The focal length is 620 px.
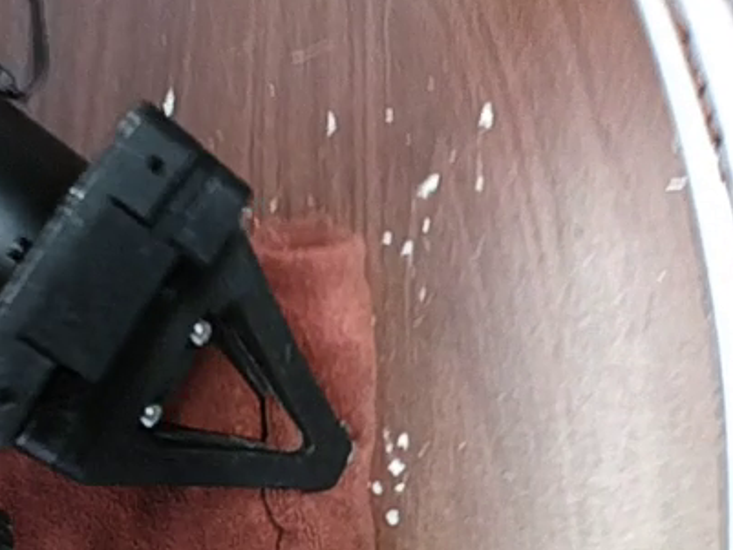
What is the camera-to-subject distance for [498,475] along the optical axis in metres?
0.173

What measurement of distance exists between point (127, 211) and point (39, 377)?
1.22 inches

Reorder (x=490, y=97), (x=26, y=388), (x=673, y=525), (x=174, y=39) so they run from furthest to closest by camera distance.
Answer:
(x=174, y=39)
(x=490, y=97)
(x=673, y=525)
(x=26, y=388)

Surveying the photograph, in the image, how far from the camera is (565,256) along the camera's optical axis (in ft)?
0.617

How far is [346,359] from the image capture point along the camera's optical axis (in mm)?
184

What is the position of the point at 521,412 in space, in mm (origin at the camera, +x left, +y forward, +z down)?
(-47, 177, 40)

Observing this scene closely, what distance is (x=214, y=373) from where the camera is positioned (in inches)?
7.21

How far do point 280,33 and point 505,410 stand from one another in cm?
15.8

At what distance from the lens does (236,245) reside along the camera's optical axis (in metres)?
0.130

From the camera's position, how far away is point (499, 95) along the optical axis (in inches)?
8.08

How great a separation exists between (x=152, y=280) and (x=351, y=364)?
0.300 feet

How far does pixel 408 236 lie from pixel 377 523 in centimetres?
8.9

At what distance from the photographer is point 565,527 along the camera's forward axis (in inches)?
6.55

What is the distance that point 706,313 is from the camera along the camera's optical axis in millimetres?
178

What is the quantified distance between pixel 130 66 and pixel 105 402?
0.165 m

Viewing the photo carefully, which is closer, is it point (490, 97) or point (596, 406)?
point (596, 406)

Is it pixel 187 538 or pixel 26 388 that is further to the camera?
pixel 187 538

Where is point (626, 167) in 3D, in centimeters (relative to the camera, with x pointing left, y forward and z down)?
(-8.8, 19.4, -3.7)

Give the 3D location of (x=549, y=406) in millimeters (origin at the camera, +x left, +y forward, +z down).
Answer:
(-55, 177, 39)

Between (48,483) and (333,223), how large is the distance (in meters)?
0.128

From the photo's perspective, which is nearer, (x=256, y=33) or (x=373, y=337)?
(x=373, y=337)

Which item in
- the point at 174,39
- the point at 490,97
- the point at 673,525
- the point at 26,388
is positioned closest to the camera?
the point at 26,388

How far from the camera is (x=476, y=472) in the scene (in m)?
0.174
